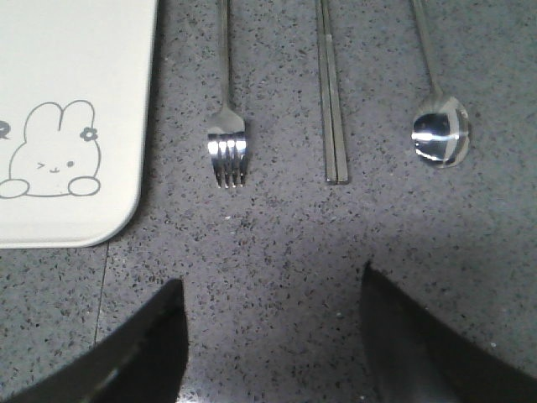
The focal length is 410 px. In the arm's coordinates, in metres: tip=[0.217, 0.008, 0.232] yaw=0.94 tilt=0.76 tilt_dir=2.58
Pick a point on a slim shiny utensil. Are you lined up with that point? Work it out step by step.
Slim shiny utensil: pixel (440, 132)
Where the gripper would land if it went straight down: (289, 335)
Error right in the image ≈ 0.099 m
Error up in the image ≈ 0.119 m
Image right, in the arm's axes = (cos(yaw), sin(yaw)) = (cos(0.94), sin(0.94)) = (0.590, 0.808)
Image up, in the arm's axes = (-sin(yaw), cos(yaw)) = (-0.808, 0.590)
Move = error right × image right + error up × image up = 0.099 × (0.590, 0.808) + 0.119 × (-0.808, 0.590) = (-0.038, 0.150) m
Goal = tip + move = (0.217, 0.008) + (-0.038, 0.150) = (0.179, 0.158) m
Distance to move = √((-0.038)² + 0.150²) = 0.155 m
Lined up (within 0.02 m)? 0.155 ≥ 0.02, so no
